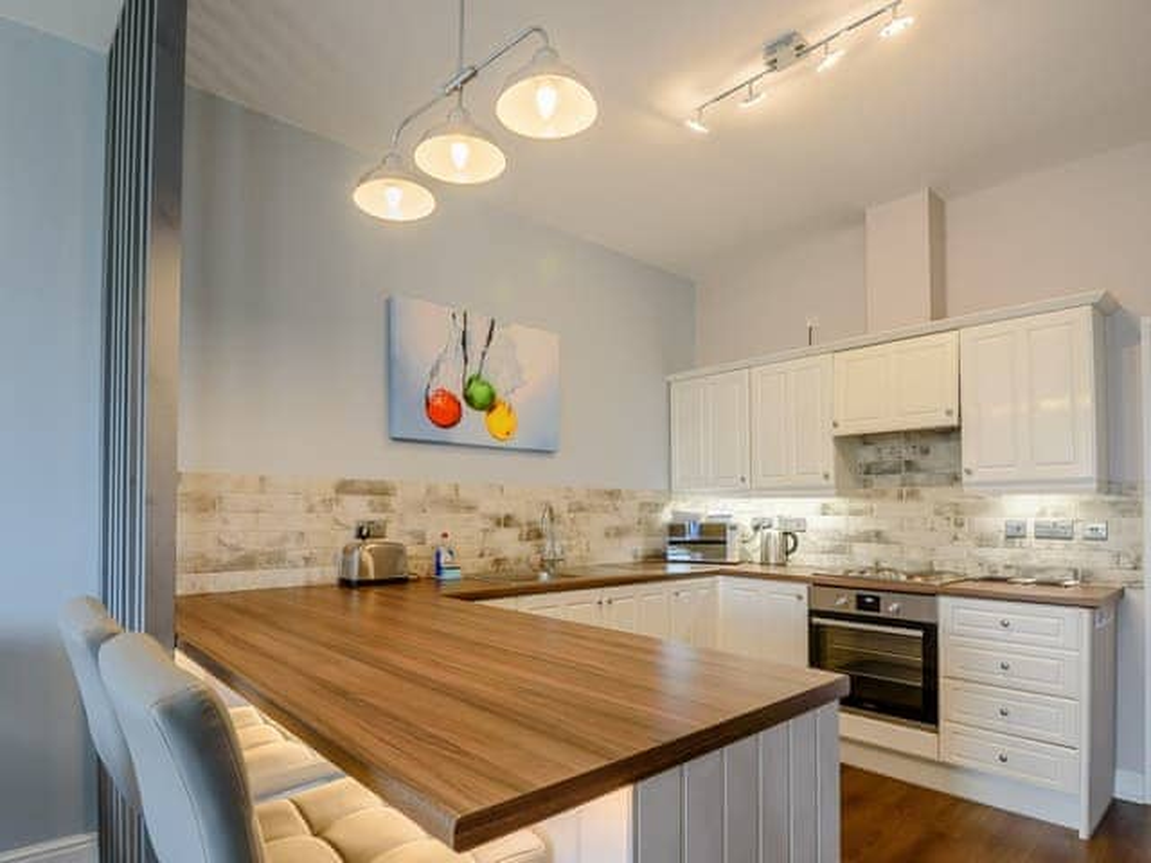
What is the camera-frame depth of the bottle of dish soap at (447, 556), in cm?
316.2
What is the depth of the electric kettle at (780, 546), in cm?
409.4
